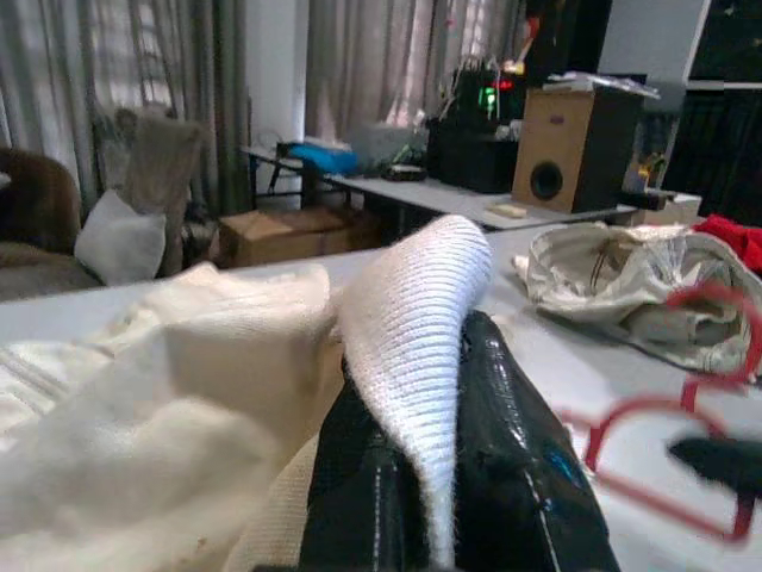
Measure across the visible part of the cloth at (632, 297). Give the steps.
Physical size: about 16.0 cm
Opposite edges: (617, 336), (661, 229)
Size in the image = sqrt((661 - 617)^2 + (336 - 229)^2) = 116 px
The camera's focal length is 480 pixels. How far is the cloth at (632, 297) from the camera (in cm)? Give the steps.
Distance from the camera = focal length * physical size / size in the image = 480 * 16.0 / 116 = 66.2 cm
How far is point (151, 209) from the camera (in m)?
1.295
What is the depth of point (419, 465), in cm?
5.7
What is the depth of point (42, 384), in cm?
32.8
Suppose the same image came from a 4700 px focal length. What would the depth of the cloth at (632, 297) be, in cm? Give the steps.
Distance from the camera = focal length * physical size / size in the image = 4700 * 16.0 / 116 = 648.3 cm
